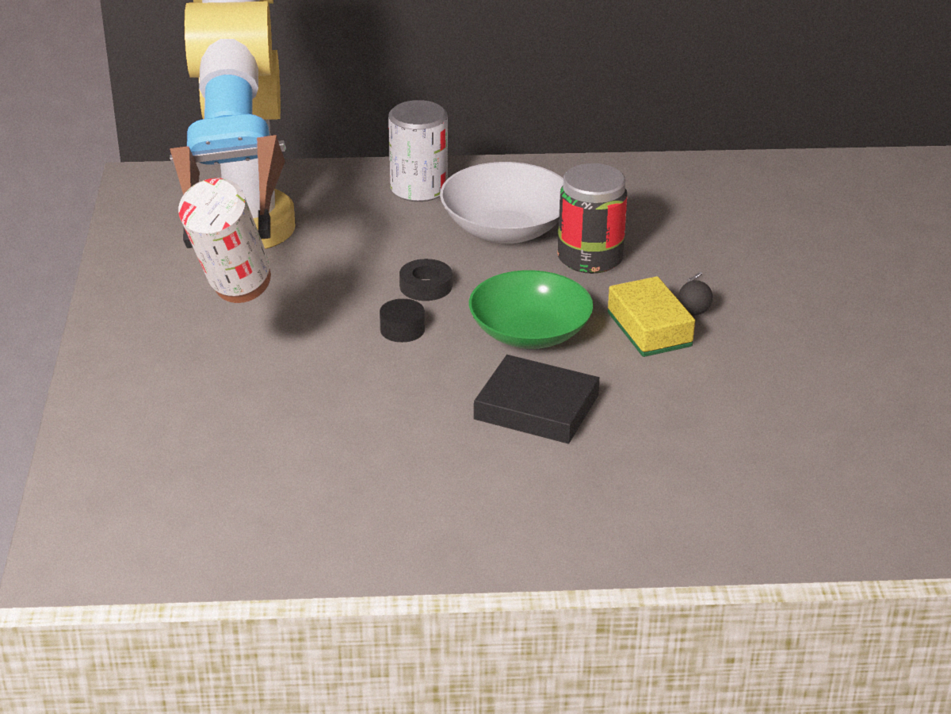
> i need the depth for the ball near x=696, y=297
Somewhere near 1.97 meters.
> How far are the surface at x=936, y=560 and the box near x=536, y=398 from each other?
~0.44 meters
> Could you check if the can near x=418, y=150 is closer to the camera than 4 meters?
yes
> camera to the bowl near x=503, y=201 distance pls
Looks like 2.19 meters.
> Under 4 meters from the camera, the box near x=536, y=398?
yes
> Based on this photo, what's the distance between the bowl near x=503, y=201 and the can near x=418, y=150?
Estimated: 0.13 meters.
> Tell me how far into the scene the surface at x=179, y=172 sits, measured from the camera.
I'd estimate 1.80 meters.
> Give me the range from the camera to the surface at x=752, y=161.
Its depth is about 2.30 meters.
